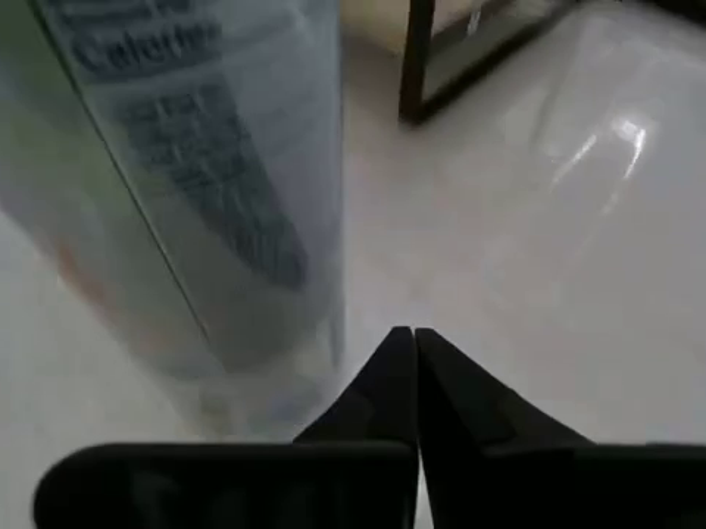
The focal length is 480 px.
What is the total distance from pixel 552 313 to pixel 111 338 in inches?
5.92

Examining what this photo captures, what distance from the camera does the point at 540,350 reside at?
15.7 cm

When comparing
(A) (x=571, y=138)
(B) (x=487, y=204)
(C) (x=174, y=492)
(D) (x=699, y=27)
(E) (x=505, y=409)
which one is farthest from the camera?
(D) (x=699, y=27)

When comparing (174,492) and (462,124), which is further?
(462,124)

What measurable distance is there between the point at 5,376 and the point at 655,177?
0.852ft

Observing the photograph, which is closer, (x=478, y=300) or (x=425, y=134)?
(x=478, y=300)

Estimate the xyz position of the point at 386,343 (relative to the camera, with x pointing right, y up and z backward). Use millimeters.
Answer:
(7, -16, -95)

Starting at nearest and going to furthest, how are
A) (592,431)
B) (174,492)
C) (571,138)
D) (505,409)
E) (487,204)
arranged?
(174,492) → (505,409) → (592,431) → (487,204) → (571,138)

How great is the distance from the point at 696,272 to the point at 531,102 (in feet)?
0.367

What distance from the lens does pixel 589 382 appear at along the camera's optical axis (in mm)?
150

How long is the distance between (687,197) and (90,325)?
240 millimetres

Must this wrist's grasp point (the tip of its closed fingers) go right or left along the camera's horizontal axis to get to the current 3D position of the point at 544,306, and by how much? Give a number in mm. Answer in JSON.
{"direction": "right", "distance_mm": 54}

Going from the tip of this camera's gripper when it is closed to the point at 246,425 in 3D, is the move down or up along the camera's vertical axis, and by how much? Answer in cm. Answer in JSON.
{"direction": "down", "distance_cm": 2.8}

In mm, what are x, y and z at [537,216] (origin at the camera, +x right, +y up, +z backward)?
(75, 19, -192)

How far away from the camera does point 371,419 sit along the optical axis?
0.064 metres

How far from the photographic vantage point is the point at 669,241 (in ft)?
0.604

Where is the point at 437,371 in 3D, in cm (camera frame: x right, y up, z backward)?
(1.4, -1.8, -8.0)

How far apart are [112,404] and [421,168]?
14.7 centimetres

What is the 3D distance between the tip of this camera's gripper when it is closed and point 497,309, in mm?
68

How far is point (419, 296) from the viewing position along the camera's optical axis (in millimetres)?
169

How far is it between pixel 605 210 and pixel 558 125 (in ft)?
0.181

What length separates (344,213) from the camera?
0.629ft

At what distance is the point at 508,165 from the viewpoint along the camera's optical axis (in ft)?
0.685

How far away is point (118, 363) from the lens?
0.507ft

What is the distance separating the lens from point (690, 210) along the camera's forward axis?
193 millimetres

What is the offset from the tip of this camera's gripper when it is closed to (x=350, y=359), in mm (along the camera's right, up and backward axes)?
(-15, -12, -47)

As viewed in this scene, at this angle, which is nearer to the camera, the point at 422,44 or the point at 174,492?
the point at 174,492
